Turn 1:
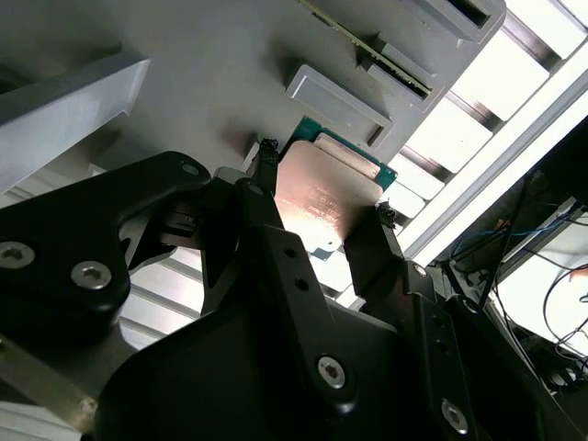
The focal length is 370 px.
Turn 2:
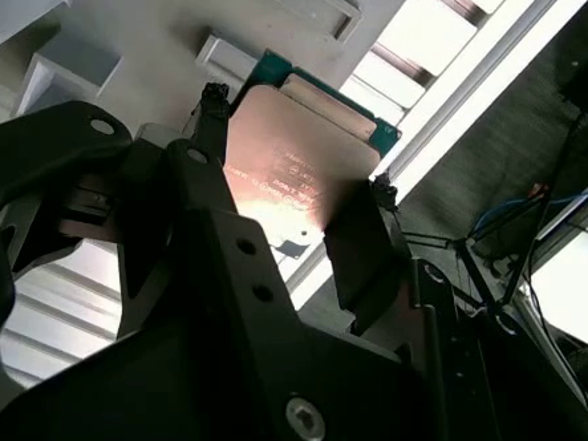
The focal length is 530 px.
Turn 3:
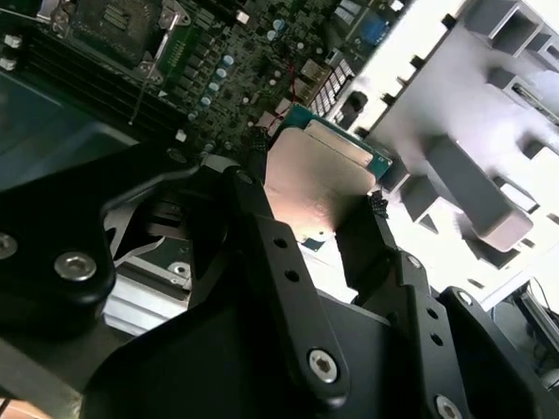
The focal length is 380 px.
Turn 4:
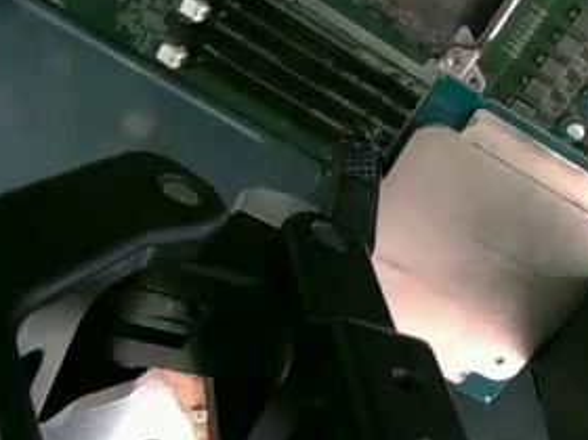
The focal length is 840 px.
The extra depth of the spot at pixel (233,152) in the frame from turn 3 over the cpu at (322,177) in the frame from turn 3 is 218 millimeters.
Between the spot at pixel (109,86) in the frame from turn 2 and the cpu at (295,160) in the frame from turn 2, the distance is 171 millimeters.
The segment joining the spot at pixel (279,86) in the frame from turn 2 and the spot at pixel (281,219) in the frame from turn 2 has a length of 42 millimeters.
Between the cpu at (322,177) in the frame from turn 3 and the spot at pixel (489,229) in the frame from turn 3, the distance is 172 millimeters.
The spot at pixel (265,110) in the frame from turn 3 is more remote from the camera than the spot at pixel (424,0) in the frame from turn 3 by 177 millimeters.
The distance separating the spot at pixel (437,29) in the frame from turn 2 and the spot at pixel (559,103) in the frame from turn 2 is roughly 1110 millimeters.
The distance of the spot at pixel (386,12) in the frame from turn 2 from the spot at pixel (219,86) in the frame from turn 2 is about 151 millimeters.
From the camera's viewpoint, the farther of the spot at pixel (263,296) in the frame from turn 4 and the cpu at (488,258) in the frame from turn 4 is the cpu at (488,258) in the frame from turn 4.
